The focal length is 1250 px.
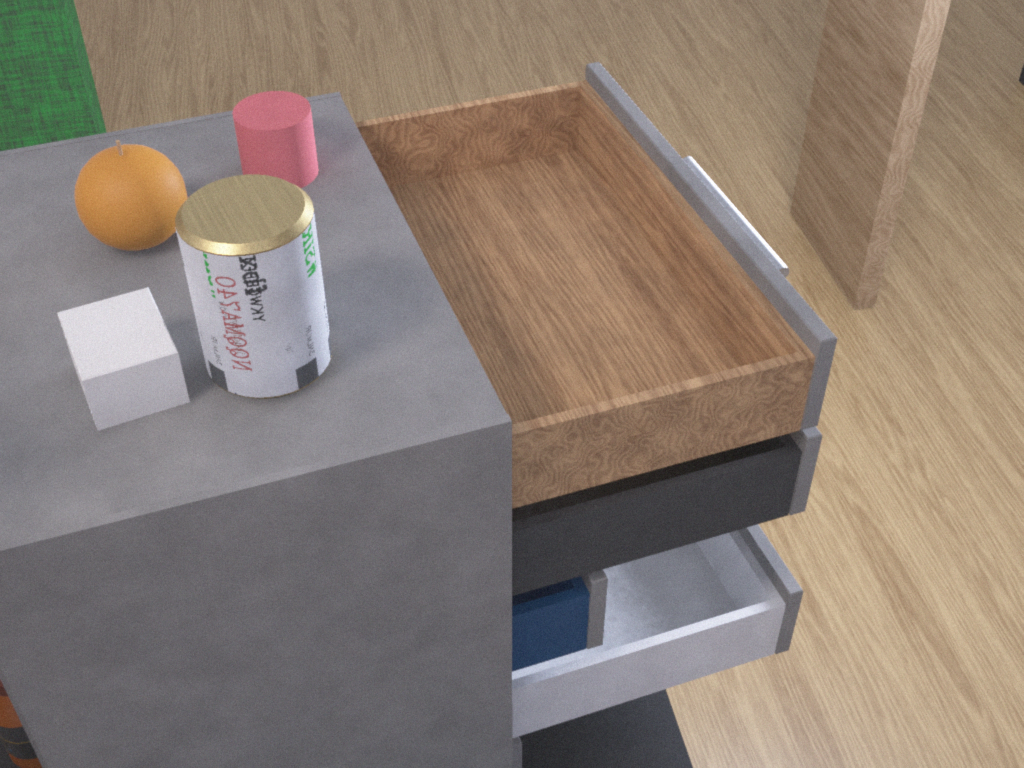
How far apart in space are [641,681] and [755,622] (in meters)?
0.099

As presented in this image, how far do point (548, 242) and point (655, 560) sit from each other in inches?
11.66

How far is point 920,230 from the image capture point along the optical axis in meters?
2.747

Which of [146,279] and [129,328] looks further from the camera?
[146,279]

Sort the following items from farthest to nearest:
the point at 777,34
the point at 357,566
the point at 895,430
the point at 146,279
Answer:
the point at 777,34 > the point at 895,430 > the point at 146,279 > the point at 357,566

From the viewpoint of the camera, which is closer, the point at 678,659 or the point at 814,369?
the point at 814,369

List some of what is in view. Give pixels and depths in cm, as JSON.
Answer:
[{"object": "box", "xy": [124, 358], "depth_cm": 68.9}, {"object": "cylinder", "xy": [276, 136], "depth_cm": 85.0}]

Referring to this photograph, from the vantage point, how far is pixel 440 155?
103.3cm

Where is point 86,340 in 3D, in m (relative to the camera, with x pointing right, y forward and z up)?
(-0.239, 0.701, 0.024)

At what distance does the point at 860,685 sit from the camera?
187.8 cm

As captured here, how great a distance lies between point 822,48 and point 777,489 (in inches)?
73.29

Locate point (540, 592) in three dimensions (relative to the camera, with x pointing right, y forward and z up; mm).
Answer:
(22, 941, -157)

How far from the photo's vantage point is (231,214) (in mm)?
668

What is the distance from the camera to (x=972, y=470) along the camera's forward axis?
86.91 inches

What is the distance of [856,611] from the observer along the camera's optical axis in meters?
1.979

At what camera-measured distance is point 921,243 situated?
2711 mm

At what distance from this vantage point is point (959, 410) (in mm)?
2321

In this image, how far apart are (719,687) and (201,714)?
1231 mm
